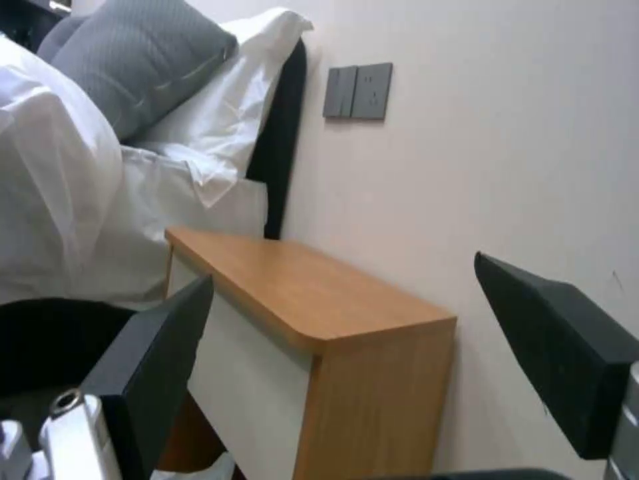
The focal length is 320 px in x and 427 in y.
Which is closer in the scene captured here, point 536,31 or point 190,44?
point 536,31

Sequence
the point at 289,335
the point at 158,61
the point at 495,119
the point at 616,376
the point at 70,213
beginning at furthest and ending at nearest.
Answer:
the point at 158,61 > the point at 495,119 > the point at 70,213 > the point at 289,335 > the point at 616,376

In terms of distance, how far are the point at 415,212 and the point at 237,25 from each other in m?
0.578

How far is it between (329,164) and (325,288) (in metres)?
0.362

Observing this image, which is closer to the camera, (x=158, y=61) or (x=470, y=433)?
(x=470, y=433)

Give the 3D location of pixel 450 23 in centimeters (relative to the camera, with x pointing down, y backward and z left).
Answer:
(-30.8, -59.9, -24.5)

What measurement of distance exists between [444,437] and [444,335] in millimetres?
158

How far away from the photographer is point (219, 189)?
0.715 metres

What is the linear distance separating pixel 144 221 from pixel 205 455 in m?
0.406

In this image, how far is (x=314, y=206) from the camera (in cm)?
83.0

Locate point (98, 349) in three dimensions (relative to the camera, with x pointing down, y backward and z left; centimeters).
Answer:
(15.4, -61.9, 43.0)

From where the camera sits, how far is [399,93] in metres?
0.670

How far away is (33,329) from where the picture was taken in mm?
529

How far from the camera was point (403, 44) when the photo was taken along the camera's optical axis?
66.7cm

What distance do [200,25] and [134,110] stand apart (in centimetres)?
21.3

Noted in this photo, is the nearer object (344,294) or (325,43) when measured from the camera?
(344,294)

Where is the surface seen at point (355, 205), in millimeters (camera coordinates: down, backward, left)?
(-63, -742, -80)

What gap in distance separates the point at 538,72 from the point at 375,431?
47.9 centimetres

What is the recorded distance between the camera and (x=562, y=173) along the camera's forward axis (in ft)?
1.563

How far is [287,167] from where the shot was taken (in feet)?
2.889

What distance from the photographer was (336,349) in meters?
0.337

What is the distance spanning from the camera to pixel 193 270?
0.510 metres

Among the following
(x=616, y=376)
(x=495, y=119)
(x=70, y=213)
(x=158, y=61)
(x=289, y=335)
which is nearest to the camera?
(x=616, y=376)
